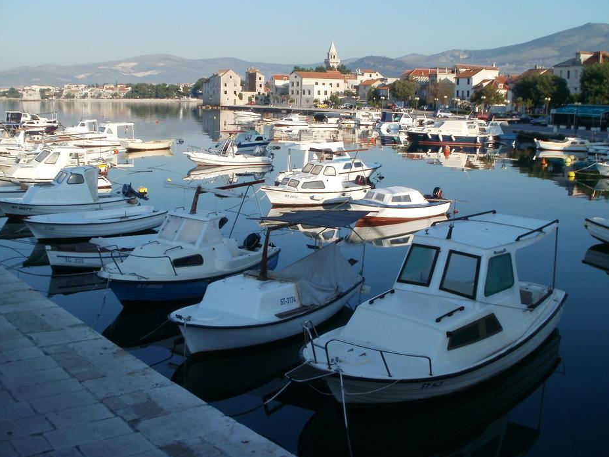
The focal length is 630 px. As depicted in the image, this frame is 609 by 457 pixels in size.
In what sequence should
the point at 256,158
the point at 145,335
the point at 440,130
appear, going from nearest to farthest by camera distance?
the point at 145,335 < the point at 256,158 < the point at 440,130

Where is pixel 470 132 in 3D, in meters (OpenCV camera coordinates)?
(16.07, -9.22, 60.97)

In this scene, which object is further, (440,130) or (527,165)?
(440,130)

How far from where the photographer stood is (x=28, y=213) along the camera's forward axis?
23.7 metres

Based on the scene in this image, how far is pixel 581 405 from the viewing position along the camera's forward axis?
10.9 metres

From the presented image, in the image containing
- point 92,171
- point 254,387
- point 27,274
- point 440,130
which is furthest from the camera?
point 440,130

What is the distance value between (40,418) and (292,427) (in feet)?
13.1

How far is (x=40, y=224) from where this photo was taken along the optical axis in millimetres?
20743

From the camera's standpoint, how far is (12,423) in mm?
7633

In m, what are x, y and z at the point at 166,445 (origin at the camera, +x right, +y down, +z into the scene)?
(-1.57, 2.46, 7.27)

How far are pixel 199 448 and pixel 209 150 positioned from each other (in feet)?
130

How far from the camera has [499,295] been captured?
1111 cm

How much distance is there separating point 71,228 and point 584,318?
51.4ft

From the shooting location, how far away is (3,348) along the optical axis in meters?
9.86

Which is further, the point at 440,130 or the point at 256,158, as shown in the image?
the point at 440,130

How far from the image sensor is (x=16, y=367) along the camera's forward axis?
9227 mm

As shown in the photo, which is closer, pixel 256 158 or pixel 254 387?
pixel 254 387

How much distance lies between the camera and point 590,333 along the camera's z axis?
1405cm

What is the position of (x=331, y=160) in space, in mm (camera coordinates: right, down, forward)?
(1318, -3285, 30628)

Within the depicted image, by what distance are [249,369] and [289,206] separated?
53.0 ft

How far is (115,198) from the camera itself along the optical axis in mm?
24571

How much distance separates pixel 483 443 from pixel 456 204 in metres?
21.1

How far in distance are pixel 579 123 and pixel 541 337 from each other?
6578cm
